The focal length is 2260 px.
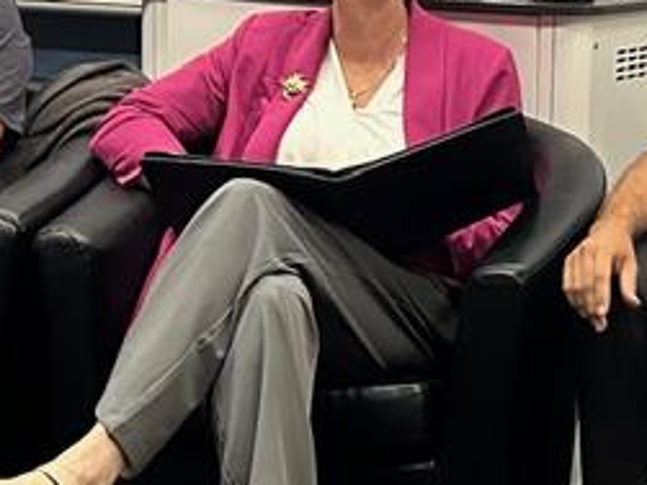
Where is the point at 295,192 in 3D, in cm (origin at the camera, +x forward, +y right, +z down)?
(318, -4, -7)

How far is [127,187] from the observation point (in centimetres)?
343

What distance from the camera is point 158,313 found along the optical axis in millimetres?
3093

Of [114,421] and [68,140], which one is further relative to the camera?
[68,140]

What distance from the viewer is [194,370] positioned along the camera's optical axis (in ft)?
10.1

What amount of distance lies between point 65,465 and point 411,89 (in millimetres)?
798

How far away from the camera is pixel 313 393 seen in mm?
3137

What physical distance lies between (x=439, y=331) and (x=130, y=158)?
0.57m

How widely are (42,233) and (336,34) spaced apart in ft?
1.93

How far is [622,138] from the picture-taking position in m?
3.73

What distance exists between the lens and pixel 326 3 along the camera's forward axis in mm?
3735

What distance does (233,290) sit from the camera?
3092mm

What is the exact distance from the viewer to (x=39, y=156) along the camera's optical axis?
3.59m

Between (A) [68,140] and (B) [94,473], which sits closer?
(B) [94,473]

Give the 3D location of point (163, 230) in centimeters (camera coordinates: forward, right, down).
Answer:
(344, -24, -2)

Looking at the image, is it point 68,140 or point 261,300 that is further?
point 68,140

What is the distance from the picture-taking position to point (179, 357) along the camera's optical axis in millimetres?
3067

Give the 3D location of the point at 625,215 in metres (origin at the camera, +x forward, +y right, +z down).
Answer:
(3.17, 0.42, -0.04)

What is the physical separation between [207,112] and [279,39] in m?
0.16

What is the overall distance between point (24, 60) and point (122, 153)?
0.30 m

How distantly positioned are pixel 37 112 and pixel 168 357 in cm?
74
